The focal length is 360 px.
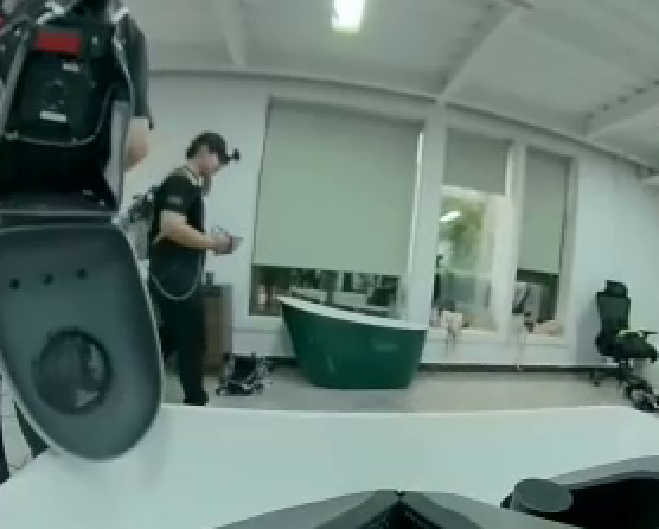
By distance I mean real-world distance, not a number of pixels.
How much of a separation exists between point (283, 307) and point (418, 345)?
1.132 m

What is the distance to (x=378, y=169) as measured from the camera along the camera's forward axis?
3.578 meters

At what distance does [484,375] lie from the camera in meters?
3.206

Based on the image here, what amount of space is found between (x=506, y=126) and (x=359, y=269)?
225.4 centimetres

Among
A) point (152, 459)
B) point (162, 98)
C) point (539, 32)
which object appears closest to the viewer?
point (152, 459)

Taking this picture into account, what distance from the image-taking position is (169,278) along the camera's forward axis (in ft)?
6.123

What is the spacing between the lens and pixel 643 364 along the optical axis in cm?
289.5

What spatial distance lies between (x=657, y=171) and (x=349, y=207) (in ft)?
13.106

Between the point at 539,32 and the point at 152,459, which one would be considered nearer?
the point at 152,459

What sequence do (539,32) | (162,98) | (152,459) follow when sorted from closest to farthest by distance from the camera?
(152,459) < (539,32) < (162,98)

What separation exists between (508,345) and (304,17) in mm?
3609

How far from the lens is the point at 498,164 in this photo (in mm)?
3623

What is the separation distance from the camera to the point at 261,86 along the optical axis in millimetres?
3456

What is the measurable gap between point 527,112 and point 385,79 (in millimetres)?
1534

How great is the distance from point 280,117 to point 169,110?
1075 mm

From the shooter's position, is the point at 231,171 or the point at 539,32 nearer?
the point at 539,32

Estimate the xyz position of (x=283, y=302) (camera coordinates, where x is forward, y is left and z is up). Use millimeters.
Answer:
(2823, 366, -293)

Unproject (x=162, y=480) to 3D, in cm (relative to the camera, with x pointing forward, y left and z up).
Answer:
(57.5, 32.3, -38.4)

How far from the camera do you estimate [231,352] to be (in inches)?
126.47

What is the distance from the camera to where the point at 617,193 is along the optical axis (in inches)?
141.06

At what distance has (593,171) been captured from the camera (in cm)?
357.7

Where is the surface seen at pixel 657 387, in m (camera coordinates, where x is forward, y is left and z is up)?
(2.751, -3.542, -1.254)
